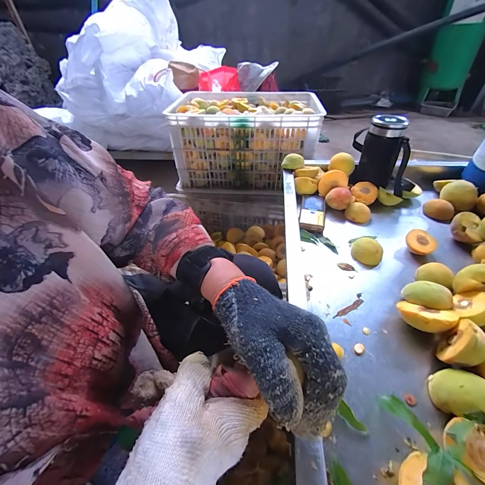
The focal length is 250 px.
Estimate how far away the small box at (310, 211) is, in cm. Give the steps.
Opposite edges: (312, 195), (312, 231)
Real size: about 8.4 cm
Apparent size = 231 - 195 = 36 px
Distance = focal length * real size / apparent size = 250 * 8.4 / 36 = 58.3 cm
